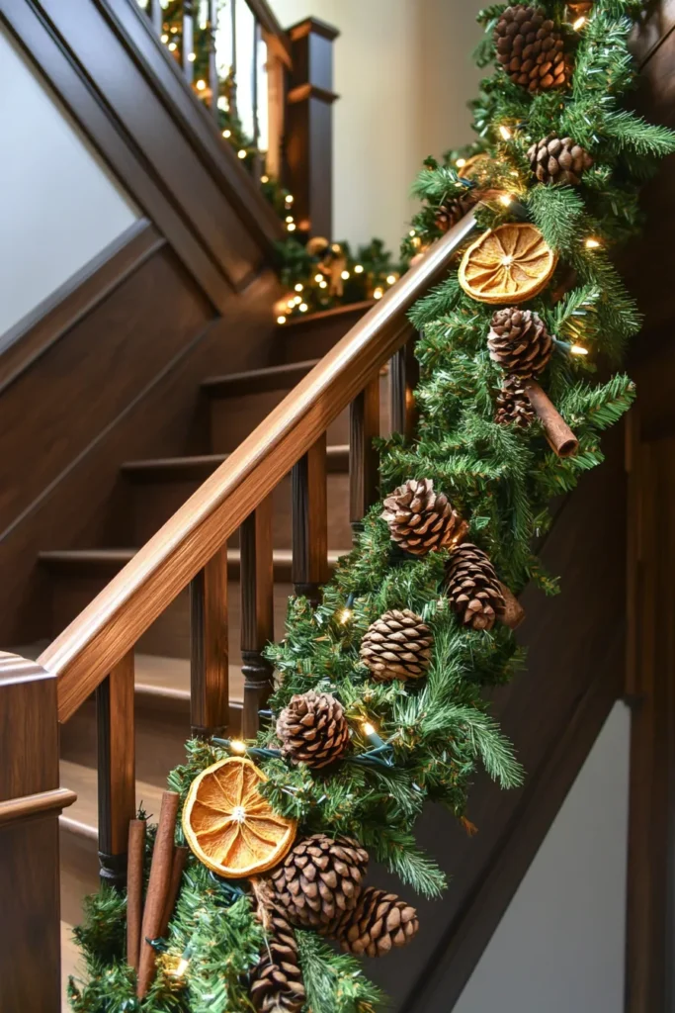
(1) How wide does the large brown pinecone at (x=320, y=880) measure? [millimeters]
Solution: 61
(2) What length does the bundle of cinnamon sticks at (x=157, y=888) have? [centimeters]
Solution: 12.7
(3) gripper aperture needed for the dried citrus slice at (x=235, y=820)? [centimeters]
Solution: 7.3
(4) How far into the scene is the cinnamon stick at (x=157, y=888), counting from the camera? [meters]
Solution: 0.769
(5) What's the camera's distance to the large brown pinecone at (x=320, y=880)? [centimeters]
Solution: 73.9
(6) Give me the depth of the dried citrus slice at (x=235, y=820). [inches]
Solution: 30.9
